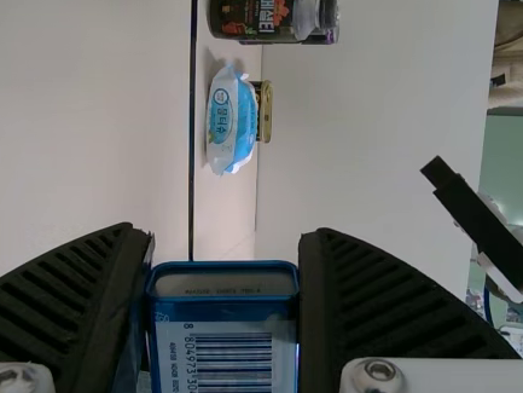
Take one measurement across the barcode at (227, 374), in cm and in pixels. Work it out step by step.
True span ≈ 1.8 cm
Opposite edges: (198, 374), (272, 374)
Span in pixels = 272 - 198 = 74 px
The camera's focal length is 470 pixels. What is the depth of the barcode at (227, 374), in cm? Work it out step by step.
Distance from the camera = focal length · true span / span in pixels = 470 · 1.8 / 74 = 11.4 cm
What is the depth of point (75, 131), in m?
0.391
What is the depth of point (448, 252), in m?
0.832
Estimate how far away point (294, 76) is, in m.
0.855
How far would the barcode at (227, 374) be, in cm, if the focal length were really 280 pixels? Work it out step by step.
Distance from the camera = focal length · true span / span in pixels = 280 · 1.8 / 74 = 6.8 cm
